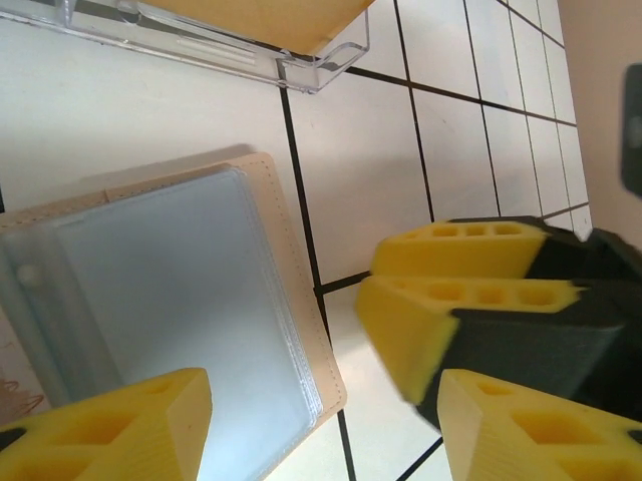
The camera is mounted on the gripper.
Query: Say whether the surface at 135,86 sits closer to the lens than the surface at 633,313 does. True or false?
Result: false
Query: Who's farther from the camera here, the surface at 622,321 or the card holder at 171,301?
Result: The card holder at 171,301 is more distant.
Query: Camera-to-surface at 583,115 range? No need to be exact.
Result: Roughly 0.54 m from the viewpoint.
Query: Could you estimate how far the surface at 595,372 is from the camera? No need to be exact.
Result: Around 0.10 m.
Query: From the camera, how far is the surface at 399,205? No need to be exact.
Result: 0.21 m.
